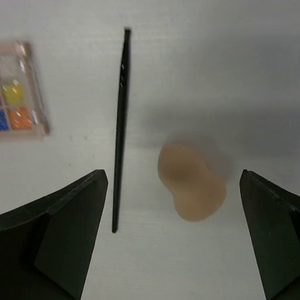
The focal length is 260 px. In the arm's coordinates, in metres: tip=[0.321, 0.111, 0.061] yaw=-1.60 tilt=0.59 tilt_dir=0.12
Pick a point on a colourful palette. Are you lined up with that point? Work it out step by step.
Colourful palette: pixel (2, 90)
Going straight down, the gripper lands at: (176, 159)
Offset right in the picture: about -0.131 m
Offset up in the picture: about 0.045 m
Picture right, in the arm's axes = (cos(yaw), sin(yaw)) = (cos(-1.60), sin(-1.60)) = (-0.029, -1.000)
Picture up, in the arm's axes = (-sin(yaw), cos(yaw)) = (1.000, -0.029)
Move = offset right * picture right + offset up * picture up = -0.131 * (-0.029, -1.000) + 0.045 * (1.000, -0.029) = (0.049, 0.130) m
New position = tip + move = (0.321, 0.111) + (0.049, 0.130) = (0.370, 0.241) m
Distance to move = sqrt(0.049^2 + 0.130^2) = 0.139 m
Lined up (within 0.02 m)? 0.139 >= 0.02, so no
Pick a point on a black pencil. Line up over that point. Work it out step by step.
Black pencil: pixel (119, 128)
Going straight down, the gripper lands at: (176, 159)
Offset right in the picture: about -0.044 m
Offset up in the picture: about 0.017 m
Picture right, in the arm's axes = (cos(yaw), sin(yaw)) = (cos(-1.60), sin(-1.60)) = (-0.029, -1.000)
Picture up, in the arm's axes = (-sin(yaw), cos(yaw)) = (1.000, -0.029)
Move = offset right * picture right + offset up * picture up = -0.044 * (-0.029, -1.000) + 0.017 * (1.000, -0.029) = (0.018, 0.044) m
New position = tip + move = (0.321, 0.111) + (0.018, 0.044) = (0.339, 0.155) m
Distance to move = sqrt(0.018^2 + 0.044^2) = 0.048 m
Lined up to begin with (within 0.02 m)? 0.048 >= 0.02, so no
